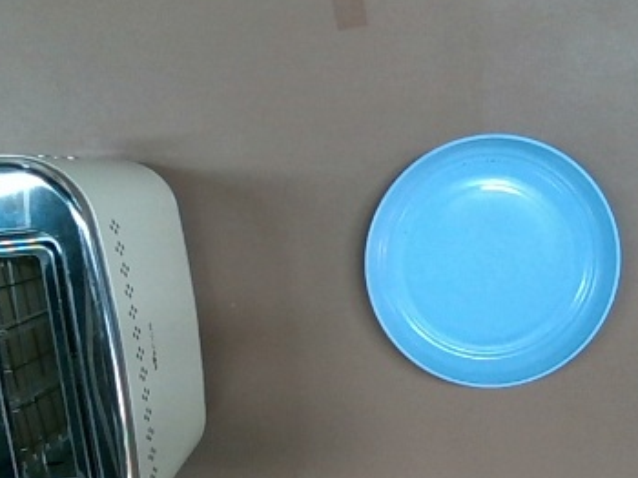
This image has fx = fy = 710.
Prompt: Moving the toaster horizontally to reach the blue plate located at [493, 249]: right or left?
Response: right

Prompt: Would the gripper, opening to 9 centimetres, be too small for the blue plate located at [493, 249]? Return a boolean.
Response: True

